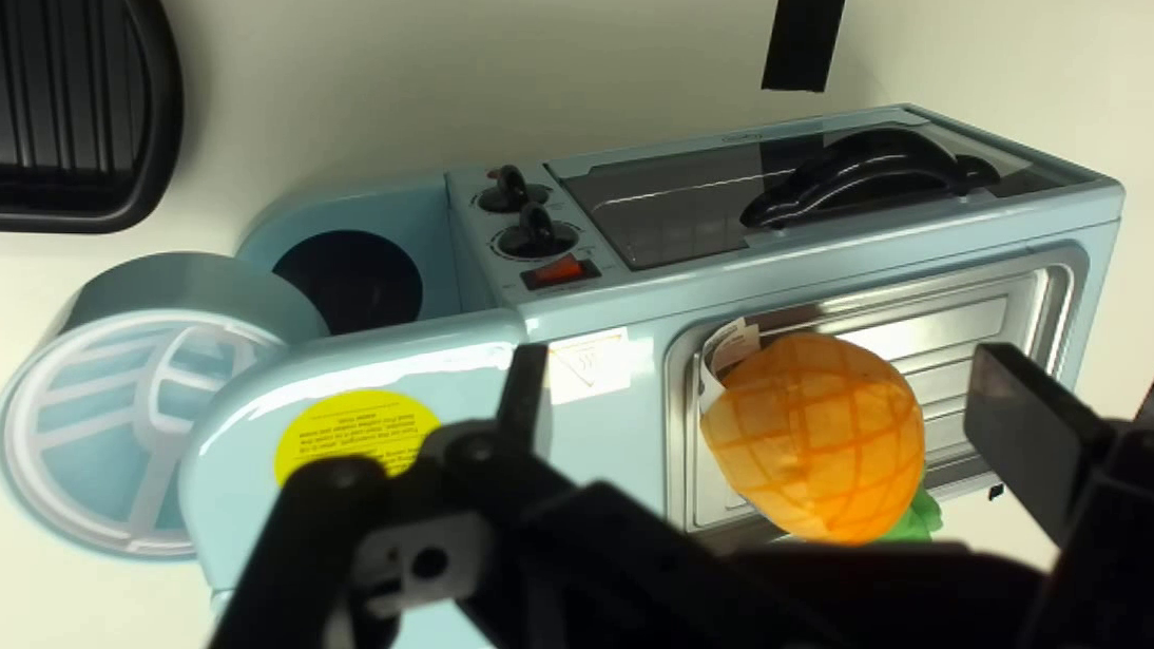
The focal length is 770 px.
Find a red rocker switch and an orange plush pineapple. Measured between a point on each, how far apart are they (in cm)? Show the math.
Red rocker switch: at (560, 270), depth ≈ 32.9 cm
Orange plush pineapple: at (820, 438), depth ≈ 30.3 cm
Offset in the image plane ≈ 12.2 cm
Depth offset = 32.9 - 30.3 = 2.6 cm
Straight-line distance = √(offset in the image plane² + depth offset²) = √(12.2² + 2.6²) = 12.5 cm
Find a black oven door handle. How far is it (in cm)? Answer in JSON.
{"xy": [867, 168], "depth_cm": 36.7}
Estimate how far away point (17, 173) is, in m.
0.41
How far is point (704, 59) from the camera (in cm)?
49.9
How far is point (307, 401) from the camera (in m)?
0.29
